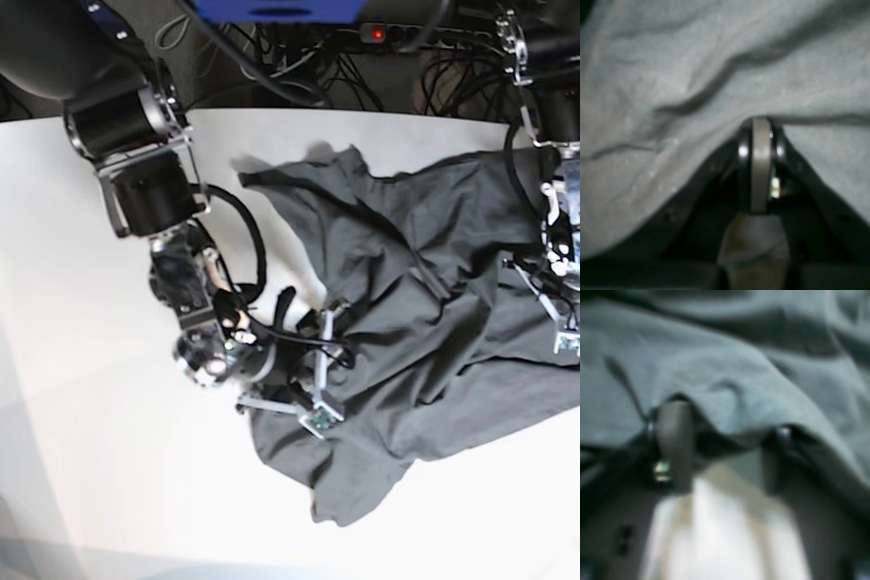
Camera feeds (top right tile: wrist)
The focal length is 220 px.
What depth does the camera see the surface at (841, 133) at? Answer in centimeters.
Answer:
11.6cm.
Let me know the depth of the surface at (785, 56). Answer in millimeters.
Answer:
About 125mm from the camera.
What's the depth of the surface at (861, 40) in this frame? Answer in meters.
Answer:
Depth: 0.111m.
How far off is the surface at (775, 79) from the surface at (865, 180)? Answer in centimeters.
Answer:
They're about 7.8cm apart.
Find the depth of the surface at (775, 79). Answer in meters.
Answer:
Looks like 0.130m.
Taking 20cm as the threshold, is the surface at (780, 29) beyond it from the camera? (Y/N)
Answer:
N
